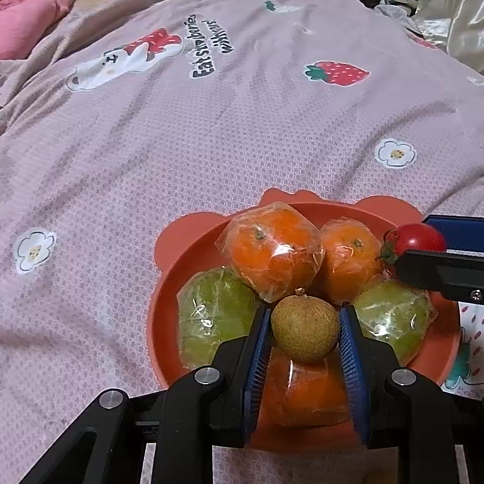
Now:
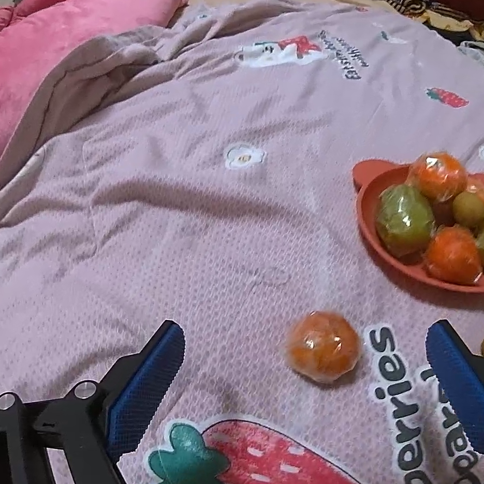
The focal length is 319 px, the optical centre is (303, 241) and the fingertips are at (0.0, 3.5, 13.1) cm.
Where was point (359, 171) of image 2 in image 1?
[162, 246]
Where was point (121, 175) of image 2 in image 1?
out of view
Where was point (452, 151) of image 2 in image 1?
[326, 167]
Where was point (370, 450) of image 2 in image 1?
out of view
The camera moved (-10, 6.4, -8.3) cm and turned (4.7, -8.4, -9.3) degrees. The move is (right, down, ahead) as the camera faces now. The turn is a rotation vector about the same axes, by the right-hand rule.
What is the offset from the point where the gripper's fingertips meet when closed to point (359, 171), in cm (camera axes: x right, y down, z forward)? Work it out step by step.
Match in image 1: (162, 246)
Lens distortion: large, but it mostly cancels out here
Without the rotation = (162, 246) rotated by (-4.7, 8.4, 9.3) degrees = (213, 253)
Disparity in x = 213 - 359 = -146 px
Pixels from centre = 213 - 303 = -90 px
Depth = (focal length * move right - pixels from centre * move ahead) / disparity = (319 * (-10) - (-90) * (-8.3)) / (-146) = (-3190 - 747) / (-146) = -3937 / (-146) = 27.0 cm
Right of the camera: about 4.8 cm
Down from the camera: about -6.1 cm
From the fingertips = (right, down, depth) - fingertips = (4.8, -6.1, 27.0) - (0.0, 3.5, 13.1) = (4.8, -9.6, 13.9) cm
Between the fingers? no
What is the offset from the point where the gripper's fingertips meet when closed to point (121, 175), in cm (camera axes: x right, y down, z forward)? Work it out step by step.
Match in image 1: out of view, so can't triangulate
Depth: about 21.2 cm
Right of the camera: about -13.9 cm
Down from the camera: about -5.1 cm
From the fingertips = (right, down, depth) - fingertips = (-13.9, -5.1, 21.2) - (0.0, 3.5, 13.1) = (-13.9, -8.6, 8.1) cm
Between the fingers? no
